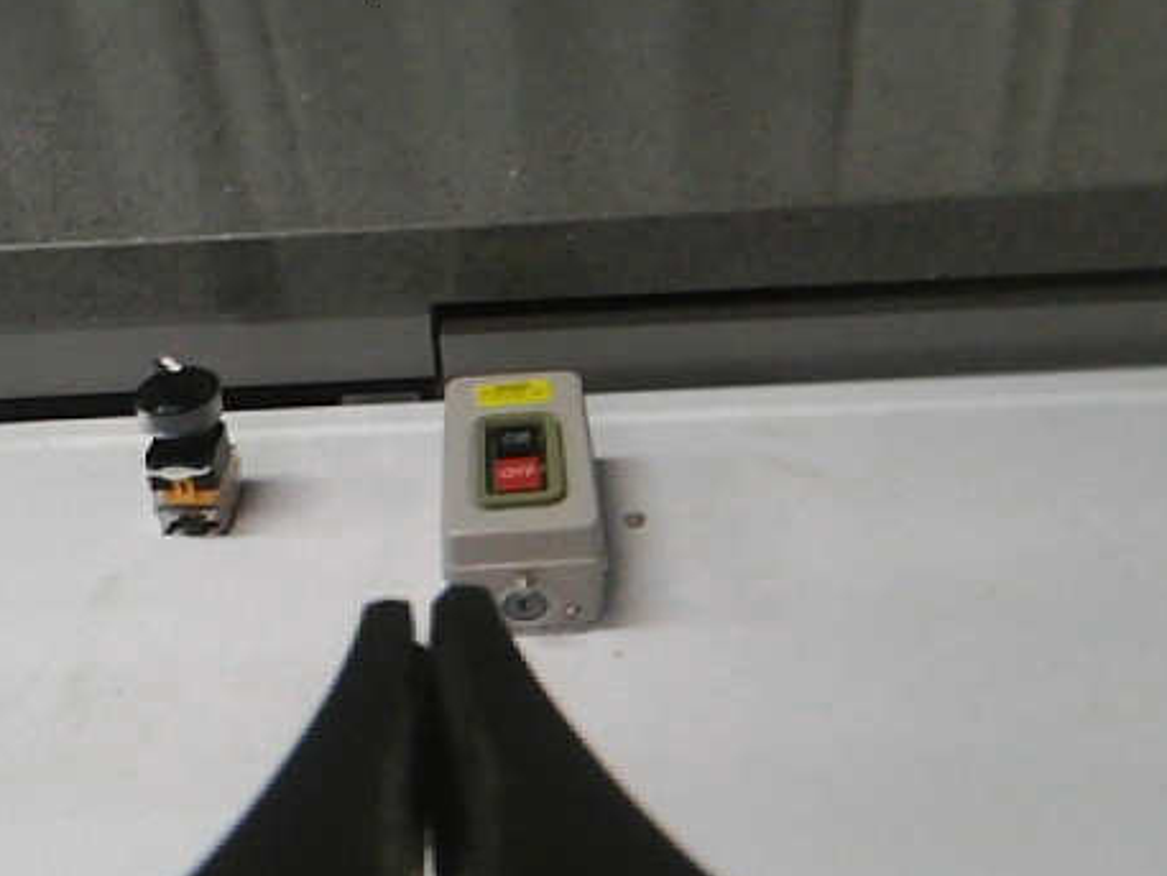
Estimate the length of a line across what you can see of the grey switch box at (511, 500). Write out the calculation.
Real span ≈ 5.6 cm
Opposite edges: (443, 500), (598, 500)
Span in pixels = 598 − 443 = 155 px
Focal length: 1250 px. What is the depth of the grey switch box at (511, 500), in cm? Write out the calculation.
Depth = focal length × real span / span in pixels = 1250 × 5.6 / 155 = 45.2 cm
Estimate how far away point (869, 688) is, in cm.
43.1
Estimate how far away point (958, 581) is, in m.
0.470
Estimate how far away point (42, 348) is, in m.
0.599
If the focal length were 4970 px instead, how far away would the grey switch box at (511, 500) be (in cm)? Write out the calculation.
Depth = focal length × real span / span in pixels = 4970 × 5.6 / 155 = 179.6 cm
